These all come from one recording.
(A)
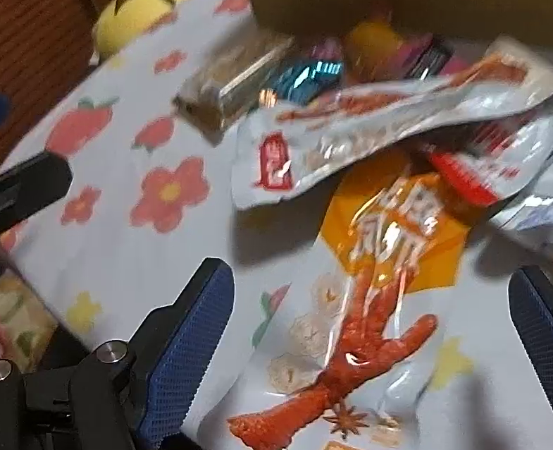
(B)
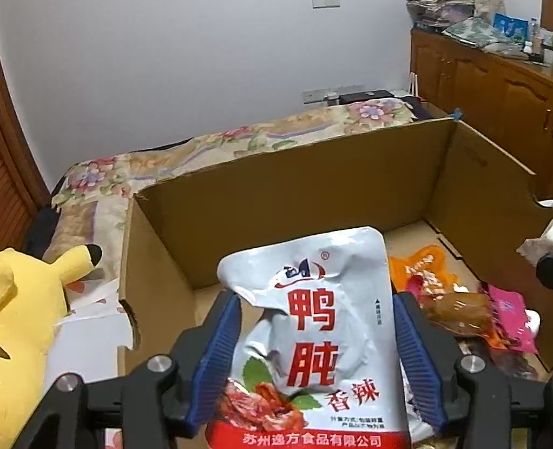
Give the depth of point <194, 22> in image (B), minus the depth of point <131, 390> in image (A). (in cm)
143.5 centimetres
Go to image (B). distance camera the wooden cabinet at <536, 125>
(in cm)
around 107.1 centimetres
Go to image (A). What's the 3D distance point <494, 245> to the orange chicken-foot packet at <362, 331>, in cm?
around 6.3 centimetres
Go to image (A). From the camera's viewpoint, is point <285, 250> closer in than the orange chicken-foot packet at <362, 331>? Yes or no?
no
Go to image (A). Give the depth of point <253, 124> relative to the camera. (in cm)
around 21.1 centimetres
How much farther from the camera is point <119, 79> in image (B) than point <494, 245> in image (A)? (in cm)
144.2 centimetres
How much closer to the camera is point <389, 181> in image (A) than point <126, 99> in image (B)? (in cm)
151.0 centimetres
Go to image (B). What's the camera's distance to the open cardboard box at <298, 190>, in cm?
around 28.3 centimetres
